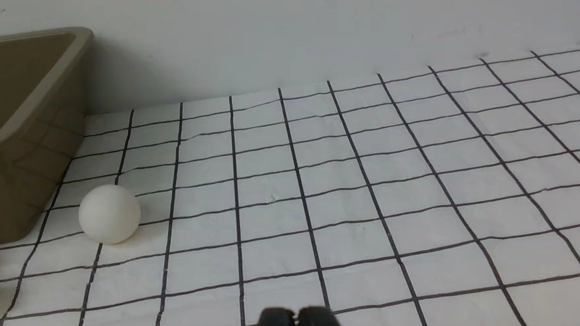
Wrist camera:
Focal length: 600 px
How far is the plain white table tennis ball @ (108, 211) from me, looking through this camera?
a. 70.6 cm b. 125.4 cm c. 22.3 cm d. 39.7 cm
d. 39.7 cm
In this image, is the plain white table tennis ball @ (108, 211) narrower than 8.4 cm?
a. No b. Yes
b. Yes
